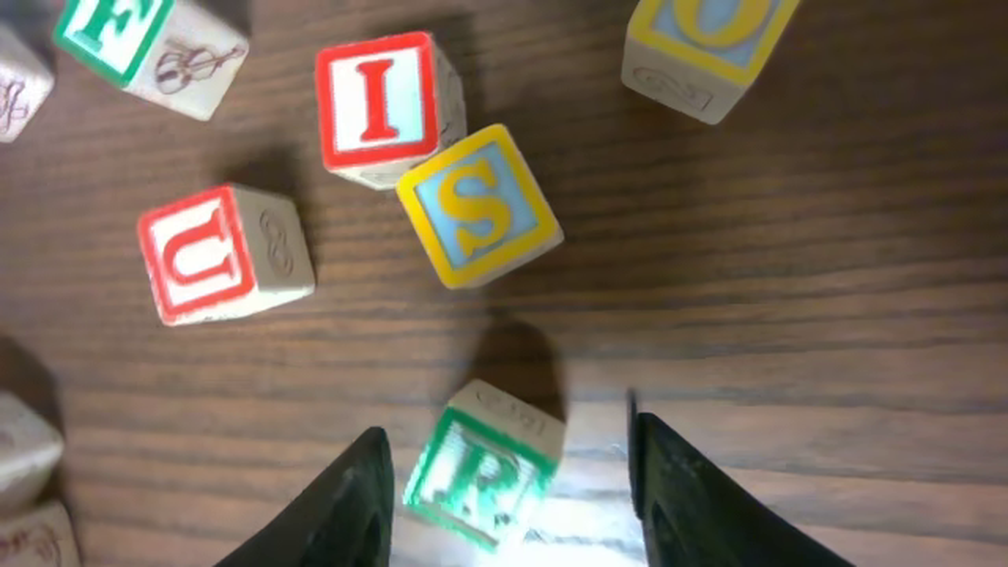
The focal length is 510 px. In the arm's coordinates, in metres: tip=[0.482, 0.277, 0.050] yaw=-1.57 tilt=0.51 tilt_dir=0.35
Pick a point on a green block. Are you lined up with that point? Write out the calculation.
Green block: at (484, 471)
Where the gripper would land: (520, 432)
Offset right in the image ≈ -0.008 m
Offset up in the image ≈ -0.008 m
Image right, in the arm's axes = (cos(yaw), sin(yaw)) = (cos(-1.57), sin(-1.57)) = (0.001, -1.000)
Image up, in the arm's axes = (-sin(yaw), cos(yaw)) = (1.000, 0.001)
Move = offset right × image right + offset up × image up = -0.008 × (0.001, -1.000) + (-0.008) × (1.000, 0.001) = (-0.008, 0.008) m
New position = tip + move = (0.482, 0.277) + (-0.008, 0.008) = (0.474, 0.285) m
Distance to move = √((-0.008)² + 0.008²) = 0.011 m
Lined up (within 0.02 m)? 0.011 < 0.02, so yes
